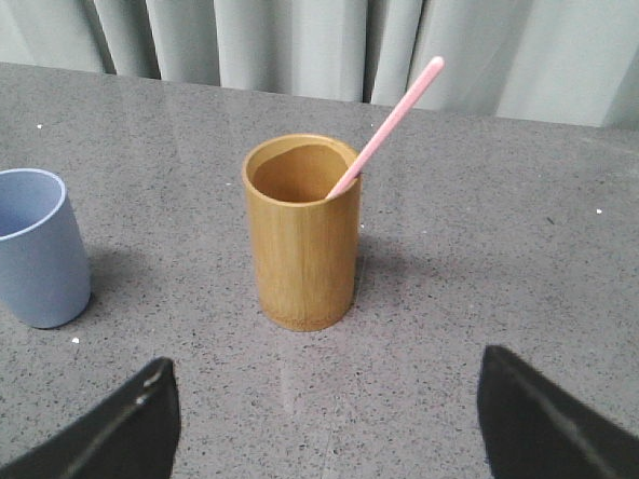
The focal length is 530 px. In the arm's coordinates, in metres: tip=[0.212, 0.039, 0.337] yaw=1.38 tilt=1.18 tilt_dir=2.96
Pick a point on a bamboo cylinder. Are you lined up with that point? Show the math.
Bamboo cylinder: pixel (302, 232)
Where the gripper would land if lowered straight down: below the picture
Gap right in the picture ≈ -0.021 m
Gap up in the picture ≈ 0.188 m
Picture right, in the arm's axes = (cos(yaw), sin(yaw)) = (cos(1.38), sin(1.38)) = (0.190, 0.982)
Picture up, in the arm's axes = (-sin(yaw), cos(yaw)) = (-0.982, 0.190)
Move = gap right × picture right + gap up × picture up = -0.021 × (0.190, 0.982) + 0.188 × (-0.982, 0.190) = (-0.189, 0.015) m
Target = tip + move = (0.212, 0.039) + (-0.189, 0.015) = (0.023, 0.054) m
Distance to move = √((-0.189)² + 0.015²) = 0.190 m
Lined up (within 0.02 m)? 0.190 ≥ 0.02, so no
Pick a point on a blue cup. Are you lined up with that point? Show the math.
Blue cup: pixel (37, 272)
Where the gripper would land if lowered straight down: below the picture
Gap right in the picture ≈ -0.202 m
Gap up in the picture ≈ 0.189 m
Picture right, in the arm's axes = (cos(yaw), sin(yaw)) = (cos(1.38), sin(1.38)) = (0.190, 0.982)
Picture up, in the arm's axes = (-sin(yaw), cos(yaw)) = (-0.982, 0.190)
Move = gap right × picture right + gap up × picture up = -0.202 × (0.190, 0.982) + 0.189 × (-0.982, 0.190) = (-0.224, -0.162) m
Target = tip + move = (0.212, 0.039) + (-0.224, -0.162) = (-0.012, -0.123) m
Distance to move = √((-0.224)² + (-0.162)²) = 0.276 m
Lined up (within 0.02 m)? 0.276 ≥ 0.02, so no
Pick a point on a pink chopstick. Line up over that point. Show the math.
Pink chopstick: pixel (434, 67)
Where the gripper would land if lowered straight down: below the picture
Gap right in the picture ≈ 0.055 m
Gap up in the picture ≈ 0.205 m
Picture right, in the arm's axes = (cos(yaw), sin(yaw)) = (cos(1.38), sin(1.38)) = (0.190, 0.982)
Picture up, in the arm's axes = (-sin(yaw), cos(yaw)) = (-0.982, 0.190)
Move = gap right × picture right + gap up × picture up = 0.055 × (0.190, 0.982) + 0.205 × (-0.982, 0.190) = (-0.191, 0.093) m
Target = tip + move = (0.212, 0.039) + (-0.191, 0.093) = (0.021, 0.132) m
Distance to move = √((-0.191)² + 0.093²) = 0.212 m
Lined up to begin with (within 0.02 m)? 0.212 ≥ 0.02, so no
